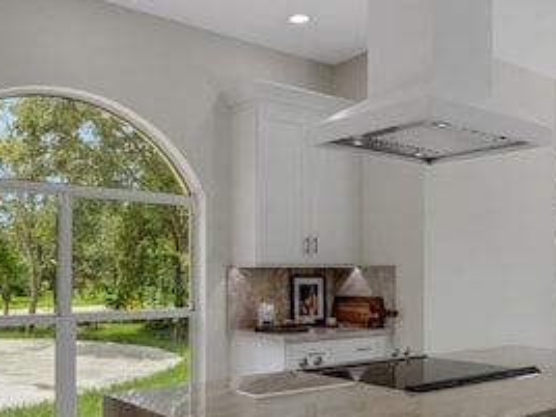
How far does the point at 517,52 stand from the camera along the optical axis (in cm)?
505

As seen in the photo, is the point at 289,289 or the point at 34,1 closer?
the point at 34,1

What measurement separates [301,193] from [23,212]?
1.92 meters

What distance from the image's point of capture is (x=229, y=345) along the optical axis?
14.9ft

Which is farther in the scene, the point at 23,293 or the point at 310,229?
the point at 310,229

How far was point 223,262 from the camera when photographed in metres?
4.53

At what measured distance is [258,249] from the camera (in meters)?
4.37

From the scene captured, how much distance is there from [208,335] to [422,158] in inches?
83.3

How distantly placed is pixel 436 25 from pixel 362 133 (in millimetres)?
481

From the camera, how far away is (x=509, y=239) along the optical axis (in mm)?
5219

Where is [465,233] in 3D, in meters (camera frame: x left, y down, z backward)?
(-1.45, 0.21, -4.89)

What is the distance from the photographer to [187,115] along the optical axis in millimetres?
4468

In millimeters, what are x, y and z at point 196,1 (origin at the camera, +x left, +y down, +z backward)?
(524, -1296, -4142)

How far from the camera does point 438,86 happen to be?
7.87ft

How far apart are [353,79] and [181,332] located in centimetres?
242

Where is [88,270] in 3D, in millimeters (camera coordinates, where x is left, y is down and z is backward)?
(1240, 417, -4056)

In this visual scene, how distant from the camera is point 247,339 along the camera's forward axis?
14.4 feet

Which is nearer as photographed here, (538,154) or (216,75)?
(216,75)

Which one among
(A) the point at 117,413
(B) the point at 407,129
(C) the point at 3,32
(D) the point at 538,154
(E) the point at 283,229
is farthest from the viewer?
(D) the point at 538,154

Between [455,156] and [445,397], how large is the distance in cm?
133

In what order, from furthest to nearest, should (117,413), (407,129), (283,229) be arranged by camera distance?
(283,229) → (407,129) → (117,413)

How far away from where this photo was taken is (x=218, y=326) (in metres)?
4.47

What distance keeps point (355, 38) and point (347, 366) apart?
9.42ft
